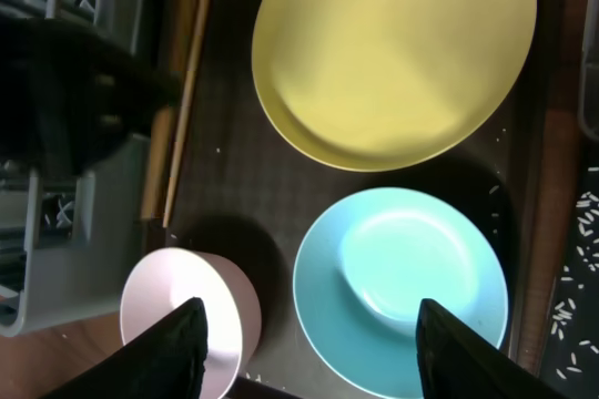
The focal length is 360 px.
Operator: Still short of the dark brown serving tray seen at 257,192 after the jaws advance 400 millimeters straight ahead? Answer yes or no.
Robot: No
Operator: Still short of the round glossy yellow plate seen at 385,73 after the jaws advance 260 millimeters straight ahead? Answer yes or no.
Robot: No
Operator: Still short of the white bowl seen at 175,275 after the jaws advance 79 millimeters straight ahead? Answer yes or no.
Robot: Yes
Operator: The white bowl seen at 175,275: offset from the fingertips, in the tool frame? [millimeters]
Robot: 111 millimeters left, 113 millimeters down, 174 millimeters forward
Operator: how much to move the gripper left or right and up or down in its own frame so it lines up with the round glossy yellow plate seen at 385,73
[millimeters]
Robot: 53 millimeters right, 46 millimeters up
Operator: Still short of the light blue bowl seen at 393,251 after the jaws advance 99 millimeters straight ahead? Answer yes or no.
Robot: Yes
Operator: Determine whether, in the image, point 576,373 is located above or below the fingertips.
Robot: Below
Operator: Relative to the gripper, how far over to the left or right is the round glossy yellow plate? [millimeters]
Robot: 53 millimeters right
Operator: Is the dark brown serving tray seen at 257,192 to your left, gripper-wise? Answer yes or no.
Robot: Yes
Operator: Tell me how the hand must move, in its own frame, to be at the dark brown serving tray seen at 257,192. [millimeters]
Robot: 41 millimeters left, 45 millimeters down, 194 millimeters forward
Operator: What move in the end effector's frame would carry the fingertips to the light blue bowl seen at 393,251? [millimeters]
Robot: 57 millimeters right, 63 millimeters down, 135 millimeters forward
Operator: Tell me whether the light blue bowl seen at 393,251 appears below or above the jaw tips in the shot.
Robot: Above
